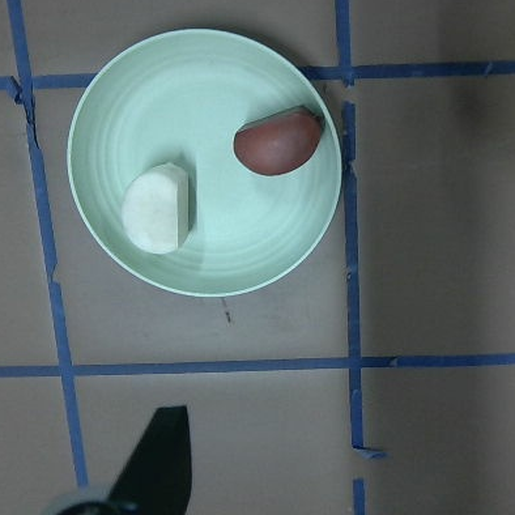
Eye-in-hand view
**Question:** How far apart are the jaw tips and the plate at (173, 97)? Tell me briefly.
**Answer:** 13.5 inches from the fingertips.

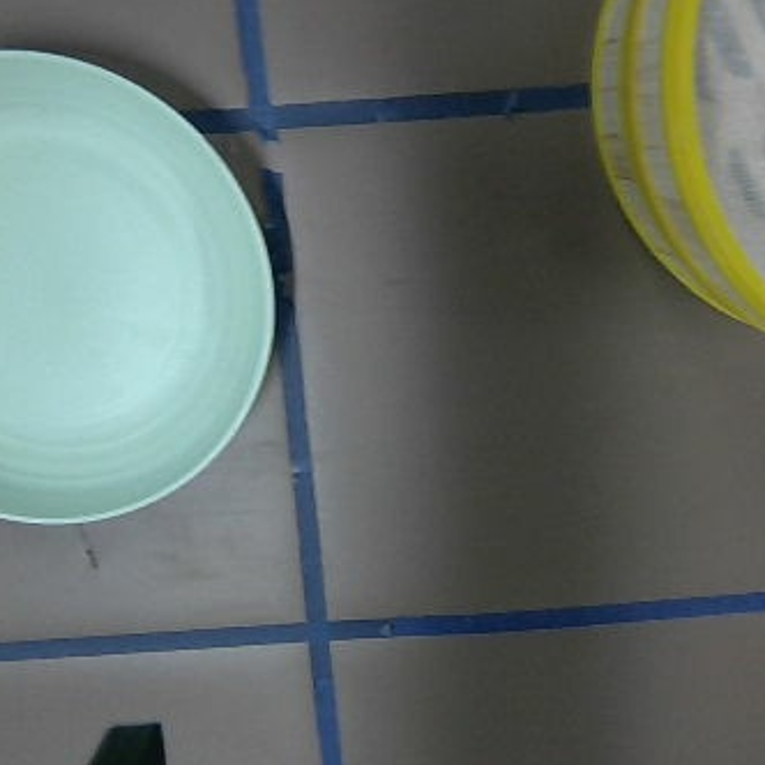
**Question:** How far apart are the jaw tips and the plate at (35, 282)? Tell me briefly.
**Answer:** 14.3 inches from the fingertips.

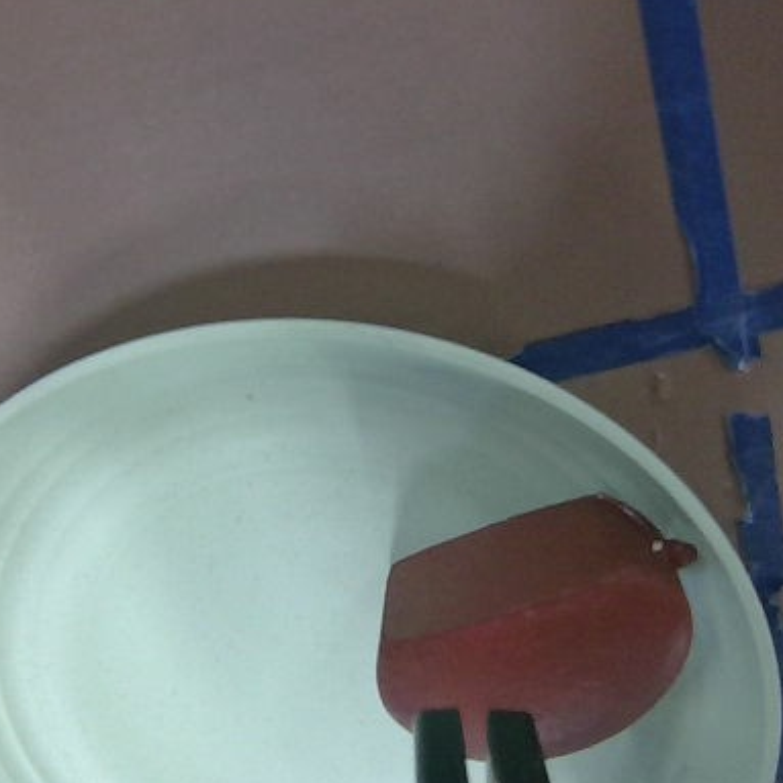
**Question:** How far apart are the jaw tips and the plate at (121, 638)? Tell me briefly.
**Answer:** 4.0 inches from the fingertips.

